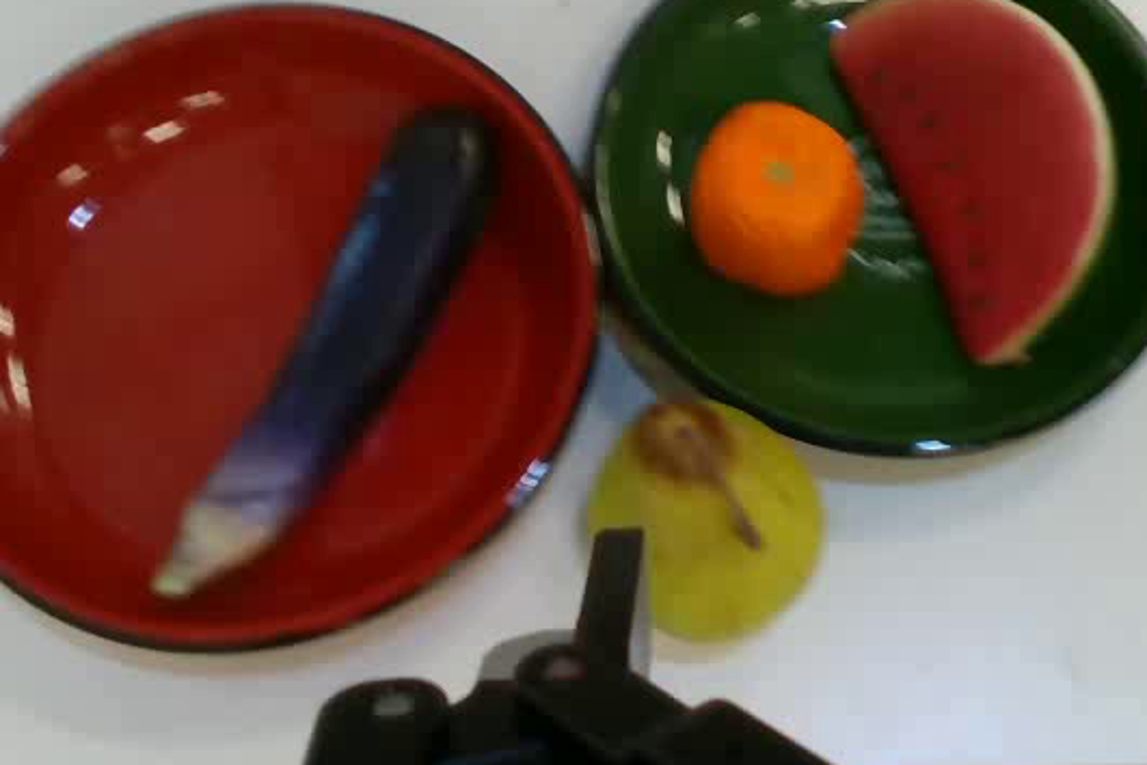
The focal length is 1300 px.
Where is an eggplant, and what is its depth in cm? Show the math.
Location: (428, 195)
Edge pixels: (219, 574), (476, 118)
Size in the image = √((476 - 219)² + (574 - 118)²) = 523 px
Real size ≈ 18.0 cm
Distance = focal length × real size / size in the image = 1300 × 18.0 / 523 = 44.7 cm
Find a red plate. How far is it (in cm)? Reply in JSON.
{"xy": [184, 178], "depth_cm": 50.6}
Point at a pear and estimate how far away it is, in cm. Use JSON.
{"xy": [722, 495], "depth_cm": 37.9}
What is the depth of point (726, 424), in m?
0.385
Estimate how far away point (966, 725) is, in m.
0.431
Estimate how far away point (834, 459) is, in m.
0.465
